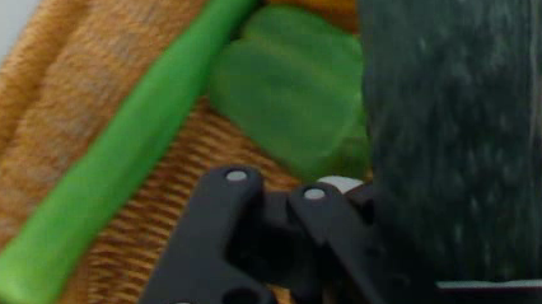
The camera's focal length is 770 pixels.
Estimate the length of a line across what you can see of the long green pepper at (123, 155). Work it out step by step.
Physical size ≈ 2.8 cm
Opposite edges: (99, 135), (147, 175)
Size in pixels = √((147 - 99)² + (175 - 135)²) = 62 px
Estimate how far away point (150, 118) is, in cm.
34.9
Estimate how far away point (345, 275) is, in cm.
11.6
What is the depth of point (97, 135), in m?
0.379
